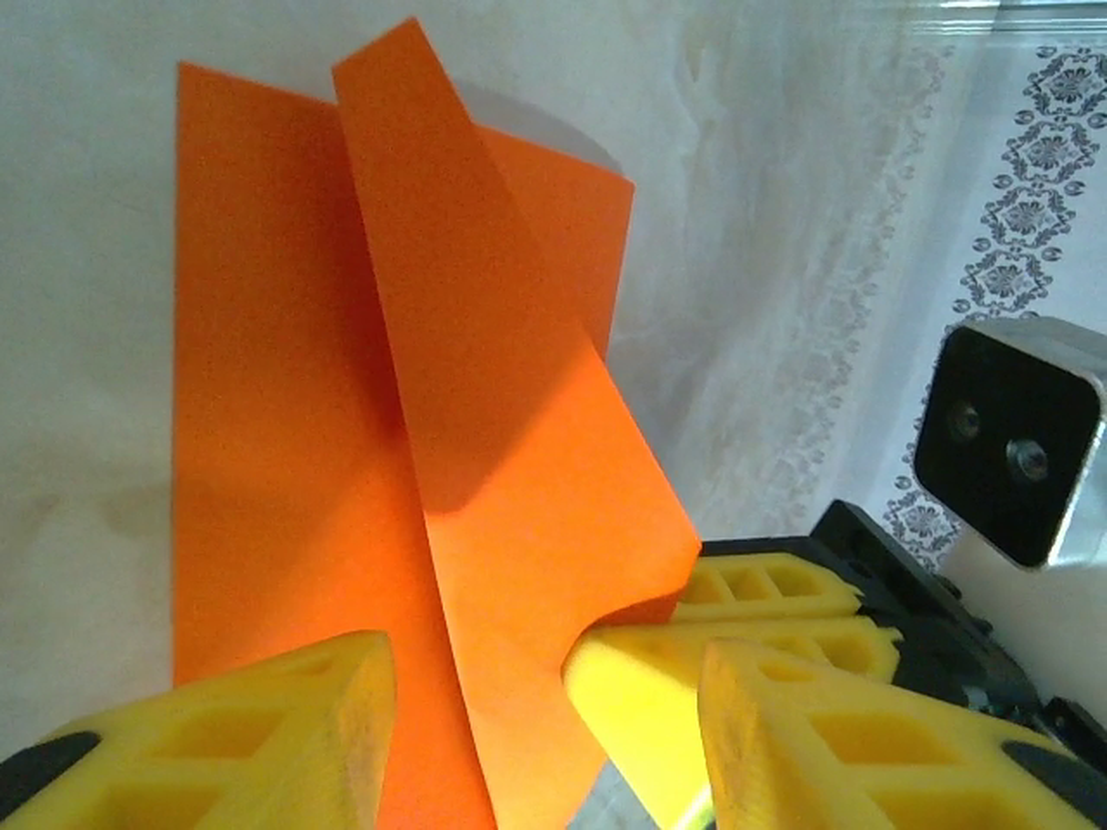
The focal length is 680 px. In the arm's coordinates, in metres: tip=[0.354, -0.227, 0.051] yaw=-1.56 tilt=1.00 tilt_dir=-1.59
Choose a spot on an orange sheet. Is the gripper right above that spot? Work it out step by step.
Orange sheet: at (559, 526)
Where the gripper would land: (363, 575)
Error right in the image ≈ 0.024 m
Error up in the image ≈ 0.004 m
Image right, in the arm's axes = (cos(yaw), sin(yaw)) = (cos(-1.56), sin(-1.56)) = (0.011, -1.000)
Image up, in the arm's axes = (-sin(yaw), cos(yaw)) = (1.000, 0.011)
Move = error right * image right + error up * image up = 0.024 * (0.011, -1.000) + 0.004 * (1.000, 0.011) = (0.004, -0.024) m
Goal = tip + move = (0.354, -0.227) + (0.004, -0.024) = (0.358, -0.251) m
Length of the move = sqrt(0.004^2 + (-0.024)^2) = 0.024 m
Lined up (within 0.02 m)? 0.024 >= 0.02, so no
